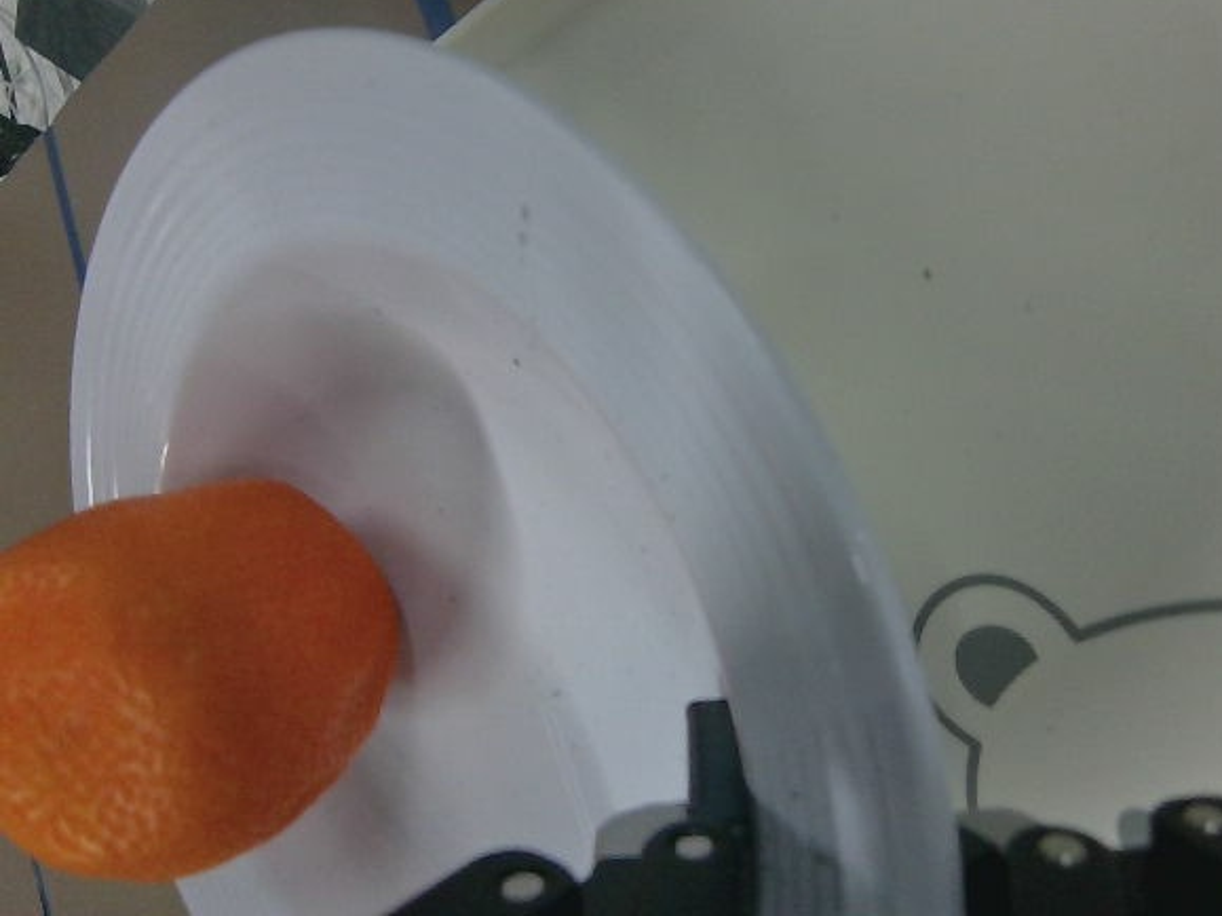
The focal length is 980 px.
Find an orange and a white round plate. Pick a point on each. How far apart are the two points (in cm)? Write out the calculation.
Orange: pixel (199, 640), depth ~ 15.9 cm
White round plate: pixel (372, 292), depth ~ 16.3 cm
Difference across the image ~ 6.3 cm
Depth difference = 16.3 - 15.9 = 0.4 cm
Distance = sqrt(difference across the image**2 + depth difference**2) = sqrt(6.3**2 + 0.4**2) = 6.3 cm
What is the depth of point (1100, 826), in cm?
17.9
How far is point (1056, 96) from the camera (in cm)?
16.8
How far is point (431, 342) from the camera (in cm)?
16.6
